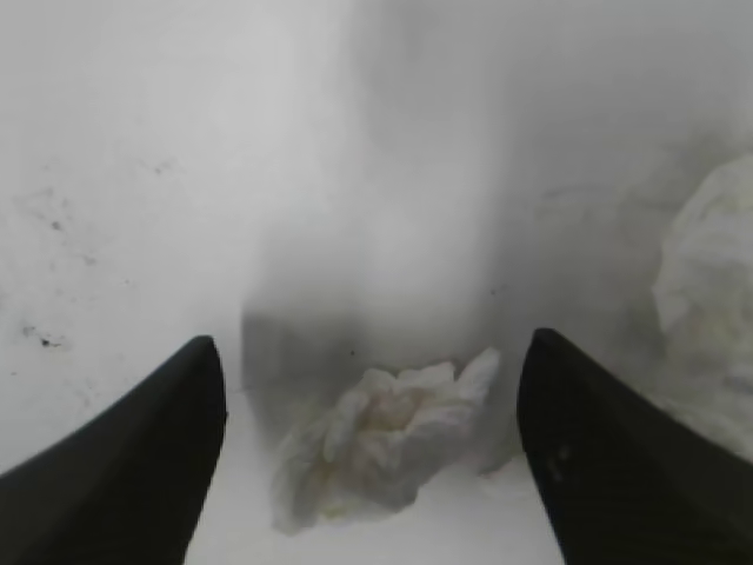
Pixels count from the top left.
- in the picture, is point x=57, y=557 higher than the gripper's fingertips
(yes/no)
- No
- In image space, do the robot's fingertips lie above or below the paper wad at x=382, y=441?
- Above
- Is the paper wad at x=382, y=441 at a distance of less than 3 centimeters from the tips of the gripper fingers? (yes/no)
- Yes
